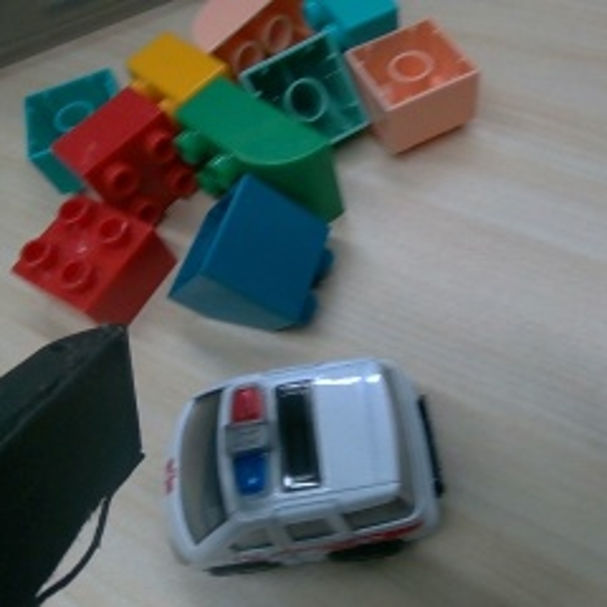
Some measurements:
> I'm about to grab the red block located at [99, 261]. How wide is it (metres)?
0.035 m
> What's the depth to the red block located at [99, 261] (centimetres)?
15.7 cm
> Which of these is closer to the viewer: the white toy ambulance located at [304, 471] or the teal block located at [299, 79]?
the white toy ambulance
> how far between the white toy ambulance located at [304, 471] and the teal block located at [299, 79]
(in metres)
0.129 m
